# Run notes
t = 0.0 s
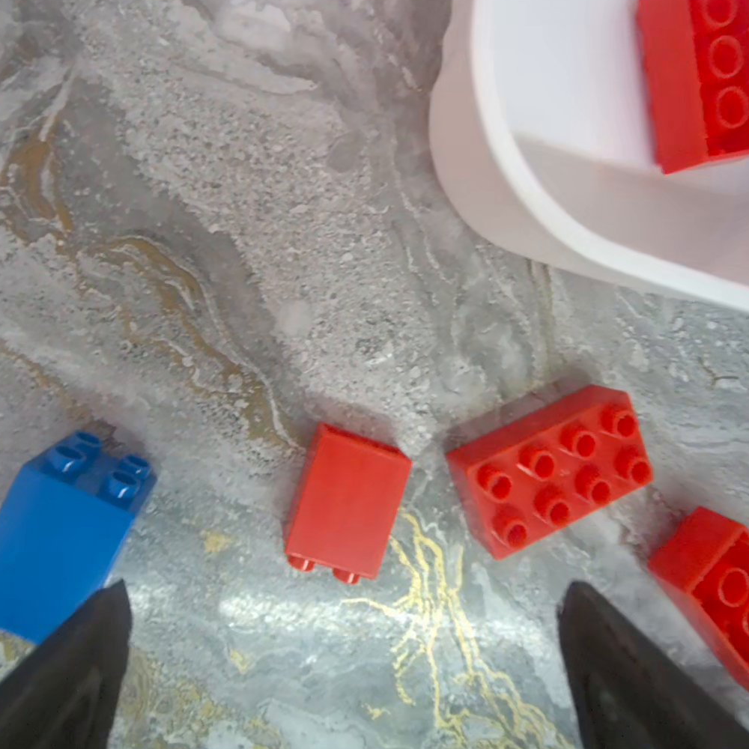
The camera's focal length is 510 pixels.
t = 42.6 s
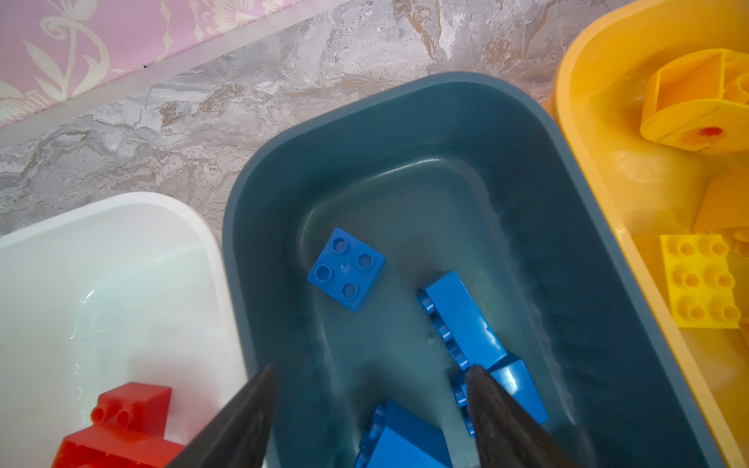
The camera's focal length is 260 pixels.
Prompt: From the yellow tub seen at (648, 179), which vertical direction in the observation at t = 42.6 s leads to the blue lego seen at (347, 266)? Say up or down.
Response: down

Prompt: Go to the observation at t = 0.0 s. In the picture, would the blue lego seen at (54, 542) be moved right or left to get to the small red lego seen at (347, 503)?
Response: right

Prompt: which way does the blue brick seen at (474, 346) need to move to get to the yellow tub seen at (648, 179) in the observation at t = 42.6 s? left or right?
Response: right

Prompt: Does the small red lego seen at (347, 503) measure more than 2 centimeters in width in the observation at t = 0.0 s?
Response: yes

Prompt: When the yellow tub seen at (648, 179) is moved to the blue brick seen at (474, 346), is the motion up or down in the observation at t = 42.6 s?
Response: down

